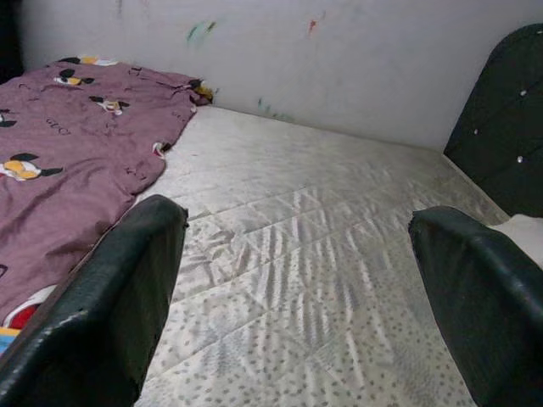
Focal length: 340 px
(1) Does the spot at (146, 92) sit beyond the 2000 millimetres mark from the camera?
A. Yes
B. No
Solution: B. No
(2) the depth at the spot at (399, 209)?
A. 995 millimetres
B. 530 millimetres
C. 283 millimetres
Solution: A. 995 millimetres
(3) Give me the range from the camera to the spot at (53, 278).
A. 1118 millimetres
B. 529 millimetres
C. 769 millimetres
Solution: B. 529 millimetres
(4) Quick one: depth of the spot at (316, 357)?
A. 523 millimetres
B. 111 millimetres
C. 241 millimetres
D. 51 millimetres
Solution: A. 523 millimetres
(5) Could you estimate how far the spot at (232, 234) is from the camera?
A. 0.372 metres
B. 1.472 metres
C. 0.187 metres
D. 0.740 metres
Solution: D. 0.740 metres
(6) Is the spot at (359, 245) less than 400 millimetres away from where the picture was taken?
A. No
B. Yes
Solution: A. No
